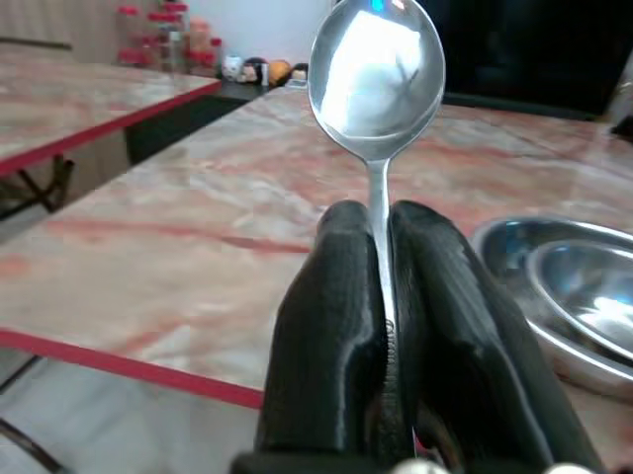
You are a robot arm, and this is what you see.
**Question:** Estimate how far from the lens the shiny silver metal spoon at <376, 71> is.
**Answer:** Depth: 11.8 cm.

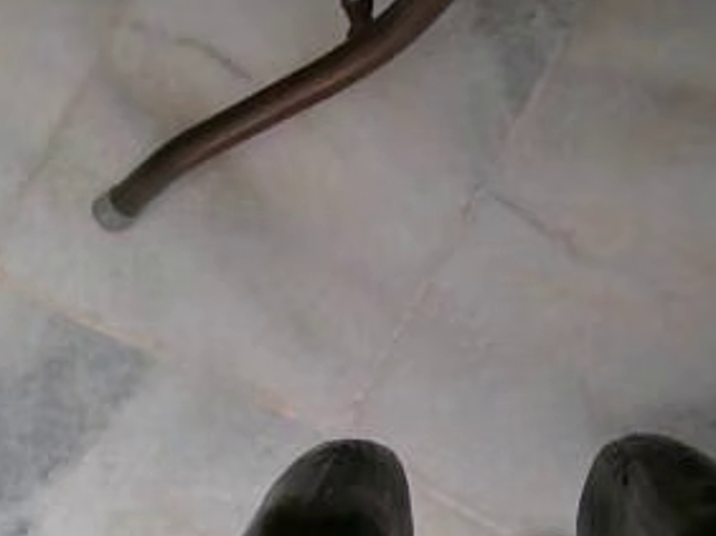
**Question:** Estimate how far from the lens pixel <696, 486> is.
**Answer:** Depth: 7.9 cm.

